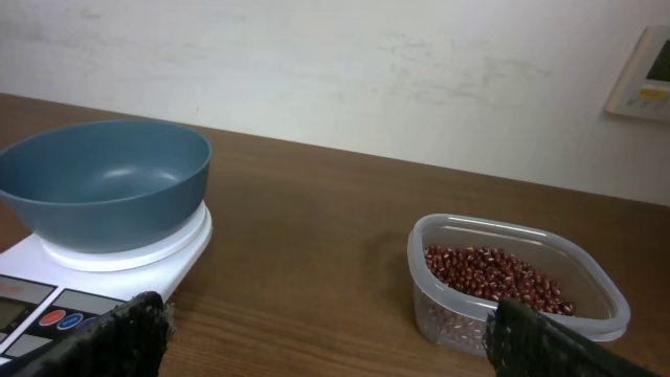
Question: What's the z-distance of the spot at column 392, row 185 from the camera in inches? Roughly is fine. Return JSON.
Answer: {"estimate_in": 21}

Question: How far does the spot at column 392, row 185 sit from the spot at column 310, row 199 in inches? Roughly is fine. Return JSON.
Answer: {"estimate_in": 5}

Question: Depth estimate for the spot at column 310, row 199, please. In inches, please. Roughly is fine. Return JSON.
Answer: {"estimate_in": 19}

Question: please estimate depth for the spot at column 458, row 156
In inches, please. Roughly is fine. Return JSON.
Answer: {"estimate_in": 24}

